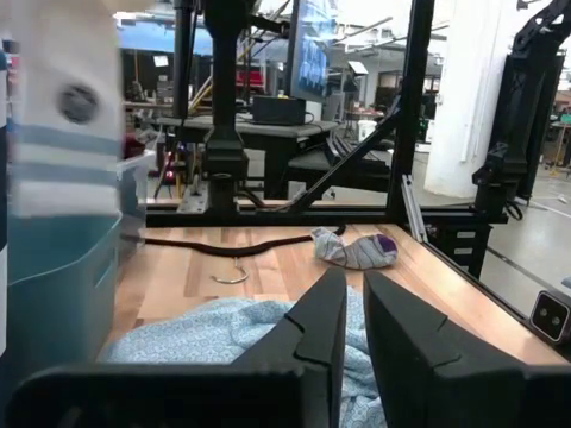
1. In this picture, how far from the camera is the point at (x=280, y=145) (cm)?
116.1 centimeters
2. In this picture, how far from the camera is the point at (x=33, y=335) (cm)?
29.2 centimeters
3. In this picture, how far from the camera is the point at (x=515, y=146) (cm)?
76.2 centimeters
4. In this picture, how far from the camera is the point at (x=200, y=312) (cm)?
37.4 centimeters
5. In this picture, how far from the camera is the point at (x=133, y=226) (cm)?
59.9 centimeters
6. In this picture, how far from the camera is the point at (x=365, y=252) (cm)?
62.3 centimeters
